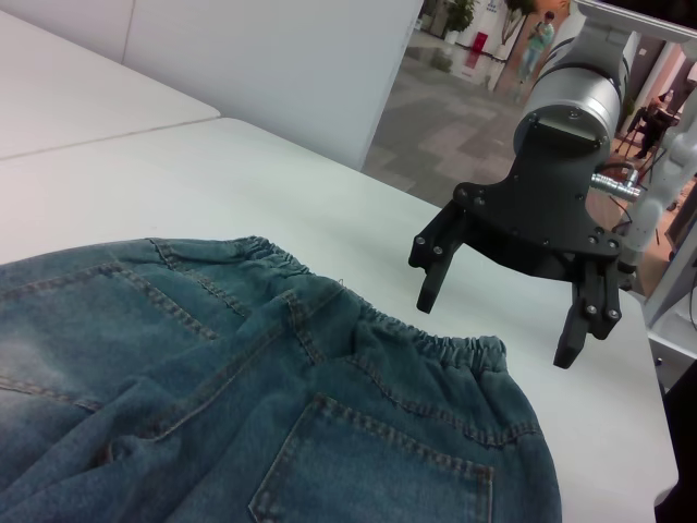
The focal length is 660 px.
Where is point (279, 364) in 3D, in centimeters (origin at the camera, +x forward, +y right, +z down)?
(40.0, -3.7, 6.0)

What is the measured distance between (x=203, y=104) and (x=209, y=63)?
0.066 metres

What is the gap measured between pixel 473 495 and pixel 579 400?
0.659ft

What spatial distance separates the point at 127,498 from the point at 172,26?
0.807m

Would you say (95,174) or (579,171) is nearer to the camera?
(579,171)

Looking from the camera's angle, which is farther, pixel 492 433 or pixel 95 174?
pixel 95 174

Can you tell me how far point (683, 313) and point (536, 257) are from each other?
1.932 m

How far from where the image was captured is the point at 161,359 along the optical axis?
37.5 cm

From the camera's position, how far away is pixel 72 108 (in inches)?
28.68

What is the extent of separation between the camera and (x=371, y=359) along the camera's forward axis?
0.423 metres

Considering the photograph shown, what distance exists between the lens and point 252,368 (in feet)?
1.266

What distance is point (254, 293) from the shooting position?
454 mm

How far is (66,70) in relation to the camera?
84.8 cm

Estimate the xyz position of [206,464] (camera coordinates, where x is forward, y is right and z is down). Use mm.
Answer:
(319, -64, 96)

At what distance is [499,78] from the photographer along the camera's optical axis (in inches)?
199.54

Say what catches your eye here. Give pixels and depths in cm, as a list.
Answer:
- waist [437,350]: 44.8 cm

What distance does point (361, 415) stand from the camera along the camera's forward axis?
38.4cm

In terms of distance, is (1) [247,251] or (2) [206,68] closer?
(1) [247,251]
